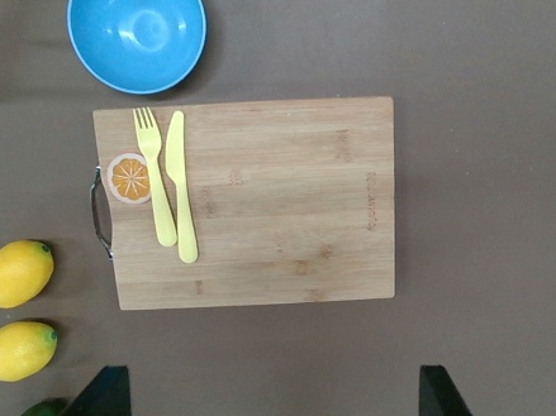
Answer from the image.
> What's the distance to pixel (310, 144) from the camera position?
54.1 centimetres
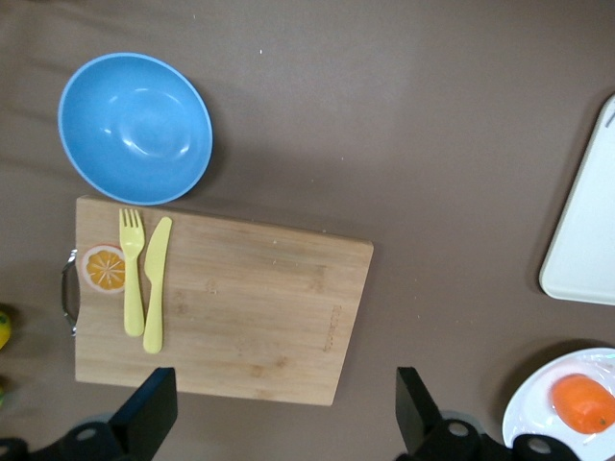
> What's the distance to pixel (453, 71) from the camera position?
39.4 centimetres
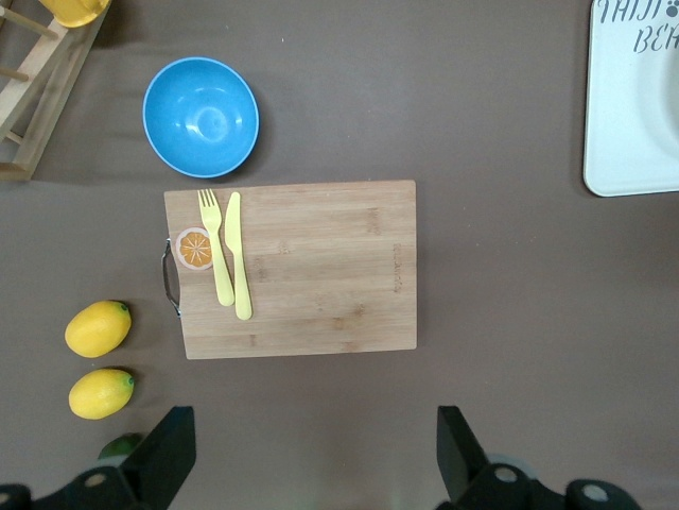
> What's the distance to pixel (646, 79) from the camera position?
52.8 centimetres
